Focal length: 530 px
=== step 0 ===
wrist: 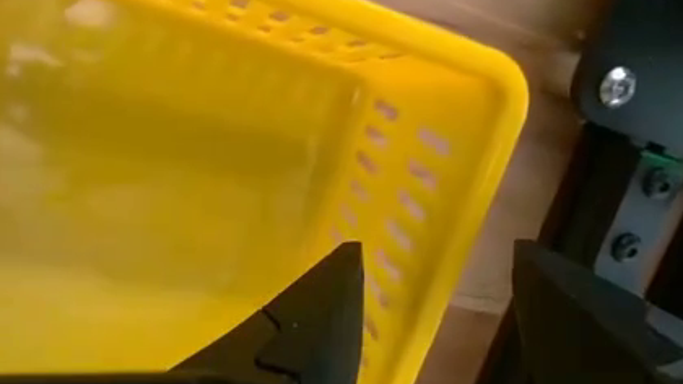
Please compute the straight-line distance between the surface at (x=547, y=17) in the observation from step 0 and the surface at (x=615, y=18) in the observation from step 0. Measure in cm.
2.0
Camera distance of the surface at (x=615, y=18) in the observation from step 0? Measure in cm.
13.5
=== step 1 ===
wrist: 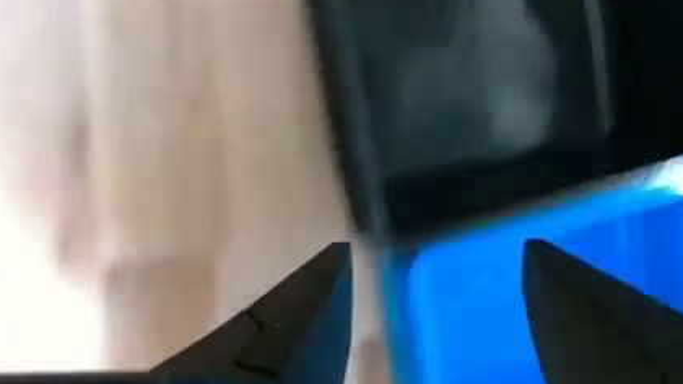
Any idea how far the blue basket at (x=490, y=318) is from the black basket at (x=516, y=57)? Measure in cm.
11.4
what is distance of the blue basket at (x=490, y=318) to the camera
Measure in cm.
23.0
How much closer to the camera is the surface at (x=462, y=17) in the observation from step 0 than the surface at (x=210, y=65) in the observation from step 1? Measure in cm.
4.6
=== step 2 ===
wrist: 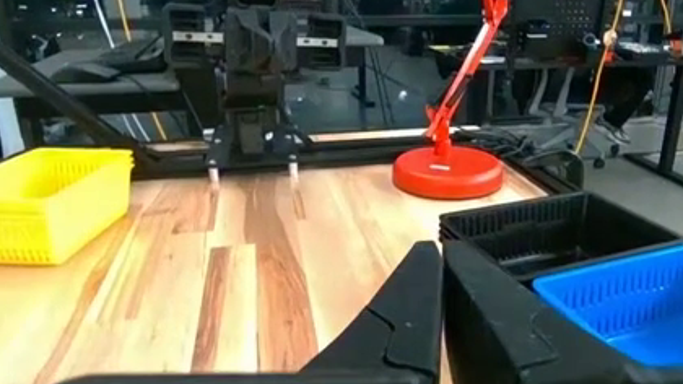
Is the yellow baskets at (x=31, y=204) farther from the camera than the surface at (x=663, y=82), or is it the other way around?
surface at (x=663, y=82)
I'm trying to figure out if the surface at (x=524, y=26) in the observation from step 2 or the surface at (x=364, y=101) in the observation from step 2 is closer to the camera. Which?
surface at (x=524, y=26) in the observation from step 2
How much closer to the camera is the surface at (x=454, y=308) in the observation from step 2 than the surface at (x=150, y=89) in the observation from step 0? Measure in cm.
4.9
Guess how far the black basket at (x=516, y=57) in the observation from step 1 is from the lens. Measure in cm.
22.2
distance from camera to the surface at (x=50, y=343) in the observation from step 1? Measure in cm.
18.2
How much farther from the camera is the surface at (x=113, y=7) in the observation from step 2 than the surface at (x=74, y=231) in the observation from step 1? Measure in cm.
338.6
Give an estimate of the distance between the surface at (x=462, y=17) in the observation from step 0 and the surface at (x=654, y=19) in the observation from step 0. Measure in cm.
5.3
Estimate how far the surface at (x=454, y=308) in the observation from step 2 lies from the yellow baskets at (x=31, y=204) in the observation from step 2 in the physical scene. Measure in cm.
49.0
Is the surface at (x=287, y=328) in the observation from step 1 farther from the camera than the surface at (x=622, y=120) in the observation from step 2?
no
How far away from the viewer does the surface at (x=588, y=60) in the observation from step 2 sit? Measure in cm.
241.5
